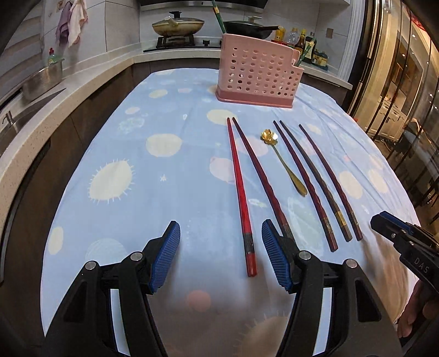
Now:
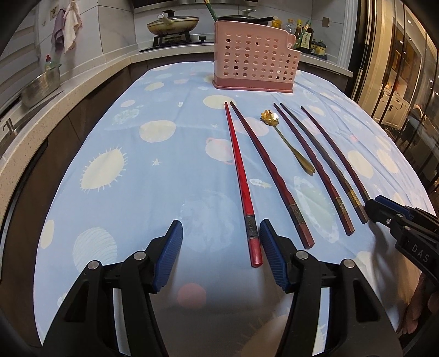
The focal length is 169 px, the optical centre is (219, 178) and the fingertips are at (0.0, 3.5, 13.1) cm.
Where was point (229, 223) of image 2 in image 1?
[230, 239]
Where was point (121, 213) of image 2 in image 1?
[132, 226]
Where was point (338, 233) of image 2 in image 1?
[323, 249]
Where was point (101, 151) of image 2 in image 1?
[108, 161]
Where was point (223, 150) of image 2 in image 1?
[226, 169]
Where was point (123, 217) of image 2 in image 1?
[134, 230]
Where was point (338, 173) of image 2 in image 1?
[328, 194]
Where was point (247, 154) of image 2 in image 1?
[247, 174]
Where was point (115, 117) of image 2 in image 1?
[120, 125]
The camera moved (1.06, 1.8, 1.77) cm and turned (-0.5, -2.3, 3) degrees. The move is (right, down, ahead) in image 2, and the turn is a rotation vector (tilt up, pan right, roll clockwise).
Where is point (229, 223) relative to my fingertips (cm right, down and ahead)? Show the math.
Same point in image 1: (230, 239)
Lens distortion: too large to triangulate
Depth by eye ≈ 12.7 cm
Right of the camera = (x − centre x) × depth / focal length = (229 − 219) × 12.7 / 169 = 0.8 cm
Down from the camera = (y − centre y) × depth / focal length = (223 − 178) × 12.7 / 169 = 3.4 cm
Offset = (right, down, depth) − fingertips = (0.8, 3.4, 12.7) − (0.0, 3.5, 13.1) = (0.8, -0.1, -0.4) cm
Between the fingers? yes
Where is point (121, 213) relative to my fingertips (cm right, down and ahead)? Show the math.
Same point in image 1: (132, 226)
Lens distortion: too large to triangulate
Depth by eye ≈ 12.6 cm
Right of the camera ≈ -8.5 cm
Down from the camera ≈ 3.0 cm
Offset = (right, down, depth) − fingertips = (-8.5, 3.0, 12.6) − (0.0, 3.5, 13.1) = (-8.5, -0.5, -0.5) cm
Between the fingers? no
